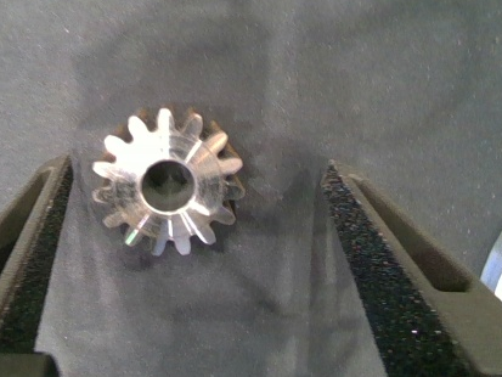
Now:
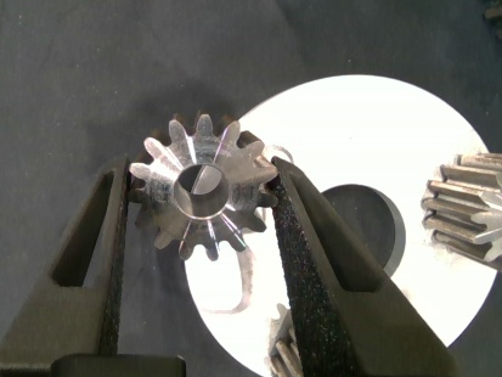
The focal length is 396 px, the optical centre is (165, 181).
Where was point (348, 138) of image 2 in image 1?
out of view
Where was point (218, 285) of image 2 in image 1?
out of view
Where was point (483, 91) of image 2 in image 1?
out of view
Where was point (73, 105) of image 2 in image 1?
[483, 26]
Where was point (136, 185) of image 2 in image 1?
on the gripper
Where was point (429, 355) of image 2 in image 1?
on the gripper
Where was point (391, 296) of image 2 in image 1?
on the gripper
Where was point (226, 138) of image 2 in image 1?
moved
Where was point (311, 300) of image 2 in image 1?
on the gripper
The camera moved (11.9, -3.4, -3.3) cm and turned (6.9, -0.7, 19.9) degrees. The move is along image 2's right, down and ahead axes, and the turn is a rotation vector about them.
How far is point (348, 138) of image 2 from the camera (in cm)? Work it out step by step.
In image 1: out of view, so can't triangulate
Depth: about 16.2 cm
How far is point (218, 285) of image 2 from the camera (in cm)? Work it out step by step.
In image 1: out of view, so can't triangulate
Depth: about 17.0 cm
